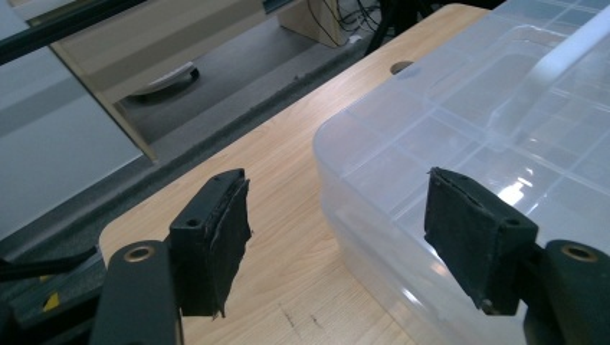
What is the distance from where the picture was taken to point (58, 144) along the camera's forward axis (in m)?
1.172

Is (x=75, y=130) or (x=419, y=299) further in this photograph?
(x=75, y=130)

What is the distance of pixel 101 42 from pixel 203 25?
38.5cm

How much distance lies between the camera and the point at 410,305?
21.8cm

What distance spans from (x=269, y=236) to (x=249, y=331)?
0.352 ft

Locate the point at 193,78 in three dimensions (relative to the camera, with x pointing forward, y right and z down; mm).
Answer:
(1868, -673, -561)

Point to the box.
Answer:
[488, 128]

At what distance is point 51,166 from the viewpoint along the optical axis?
3.931 feet

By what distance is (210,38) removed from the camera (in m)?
1.334

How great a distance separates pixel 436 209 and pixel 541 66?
11.9cm

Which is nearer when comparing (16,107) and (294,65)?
(16,107)

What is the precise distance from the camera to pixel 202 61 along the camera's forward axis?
1.986 metres

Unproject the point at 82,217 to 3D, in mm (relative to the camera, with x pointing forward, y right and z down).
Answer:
(1318, -949, 196)

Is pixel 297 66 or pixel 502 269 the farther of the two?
pixel 297 66

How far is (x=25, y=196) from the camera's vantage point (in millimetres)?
1199

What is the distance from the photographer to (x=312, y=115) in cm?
51.2

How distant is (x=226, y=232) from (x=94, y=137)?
1432mm

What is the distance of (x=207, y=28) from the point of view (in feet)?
4.283
